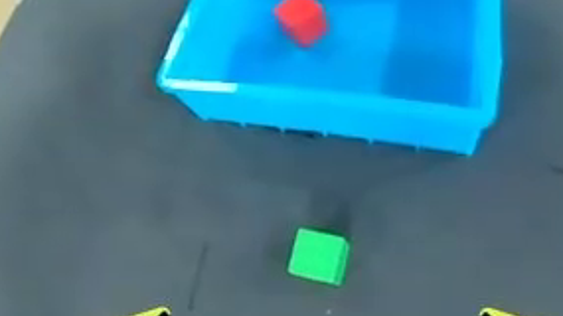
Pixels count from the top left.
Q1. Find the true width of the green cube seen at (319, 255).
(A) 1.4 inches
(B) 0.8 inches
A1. (A) 1.4 inches

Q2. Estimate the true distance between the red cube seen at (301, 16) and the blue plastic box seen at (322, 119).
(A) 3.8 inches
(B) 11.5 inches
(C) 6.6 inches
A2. (A) 3.8 inches

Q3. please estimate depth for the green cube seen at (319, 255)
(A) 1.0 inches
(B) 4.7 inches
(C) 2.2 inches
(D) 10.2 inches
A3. (D) 10.2 inches

